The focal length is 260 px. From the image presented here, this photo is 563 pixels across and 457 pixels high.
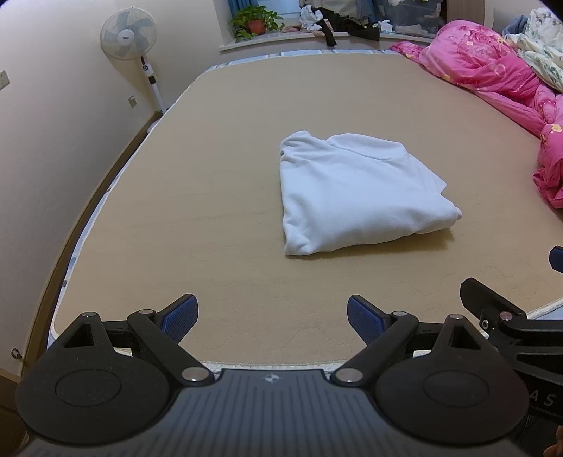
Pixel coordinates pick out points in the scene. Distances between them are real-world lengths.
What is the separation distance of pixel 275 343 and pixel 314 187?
237 mm

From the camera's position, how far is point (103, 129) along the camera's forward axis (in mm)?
1427

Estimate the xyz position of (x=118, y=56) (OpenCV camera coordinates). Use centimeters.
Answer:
(-122.4, -143.4, 132.7)

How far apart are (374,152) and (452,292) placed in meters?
0.28

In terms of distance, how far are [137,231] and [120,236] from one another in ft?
0.16

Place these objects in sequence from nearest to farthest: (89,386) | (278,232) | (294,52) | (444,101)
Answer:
(89,386), (278,232), (444,101), (294,52)

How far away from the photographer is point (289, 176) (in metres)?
0.43

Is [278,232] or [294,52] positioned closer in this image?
[278,232]

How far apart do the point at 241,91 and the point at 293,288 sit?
35.16 inches

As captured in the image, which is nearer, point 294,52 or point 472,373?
point 472,373

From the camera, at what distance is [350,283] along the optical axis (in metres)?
0.34

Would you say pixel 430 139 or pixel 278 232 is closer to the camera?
pixel 278 232

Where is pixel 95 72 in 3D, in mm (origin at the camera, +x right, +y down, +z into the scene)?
(-1301, -1215, 1211)

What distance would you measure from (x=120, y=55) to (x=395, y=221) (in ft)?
7.23

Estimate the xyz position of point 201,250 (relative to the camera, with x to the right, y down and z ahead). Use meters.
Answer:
(-0.125, 0.014, 0.416)

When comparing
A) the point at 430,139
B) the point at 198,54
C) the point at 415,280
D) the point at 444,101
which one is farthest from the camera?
the point at 198,54

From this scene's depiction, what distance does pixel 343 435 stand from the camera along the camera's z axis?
1.64 inches

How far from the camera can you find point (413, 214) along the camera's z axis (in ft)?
1.08

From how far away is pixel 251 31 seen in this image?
183.1 cm

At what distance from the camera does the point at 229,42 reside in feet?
5.80

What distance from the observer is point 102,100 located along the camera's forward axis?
4.473ft

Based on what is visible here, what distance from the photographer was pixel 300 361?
0.28 metres

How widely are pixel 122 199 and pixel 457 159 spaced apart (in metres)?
0.83
